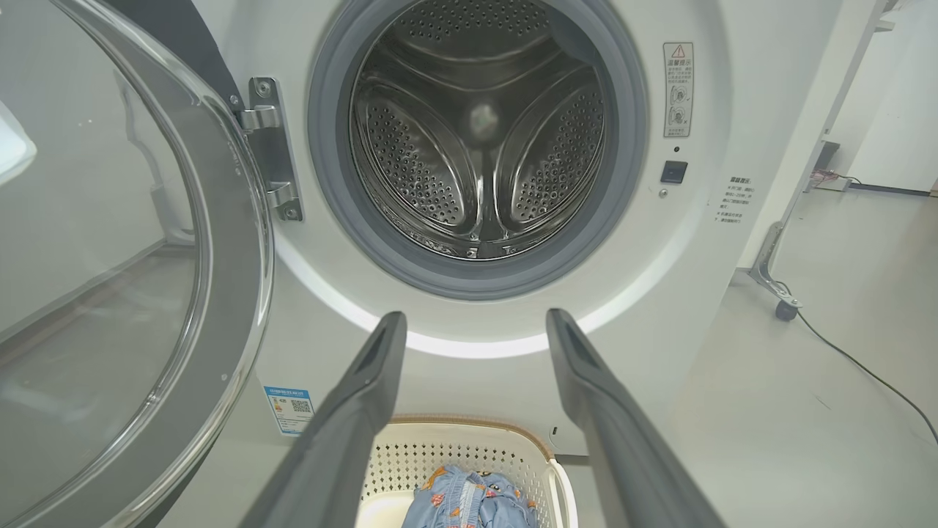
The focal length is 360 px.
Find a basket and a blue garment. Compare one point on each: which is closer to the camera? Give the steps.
Basket: at (421, 442), depth ~ 48.1 cm
Blue garment: at (467, 499), depth ~ 42.6 cm
Depths: 42.6 < 48.1
Closer to the camera: blue garment
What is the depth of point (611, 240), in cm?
39.5
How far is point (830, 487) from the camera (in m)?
0.557
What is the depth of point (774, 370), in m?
0.801
